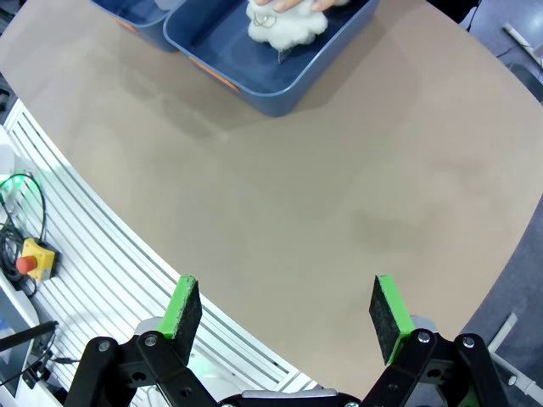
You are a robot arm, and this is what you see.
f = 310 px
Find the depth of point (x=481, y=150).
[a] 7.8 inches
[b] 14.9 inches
b
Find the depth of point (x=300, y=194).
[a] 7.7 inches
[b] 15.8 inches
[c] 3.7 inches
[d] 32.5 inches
b
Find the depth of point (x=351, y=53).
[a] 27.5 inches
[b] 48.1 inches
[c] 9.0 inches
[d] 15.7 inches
d
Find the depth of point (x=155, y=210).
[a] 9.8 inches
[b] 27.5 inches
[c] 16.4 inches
c
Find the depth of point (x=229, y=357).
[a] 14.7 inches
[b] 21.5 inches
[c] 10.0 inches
b
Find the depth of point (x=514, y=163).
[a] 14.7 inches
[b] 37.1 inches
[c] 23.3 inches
a
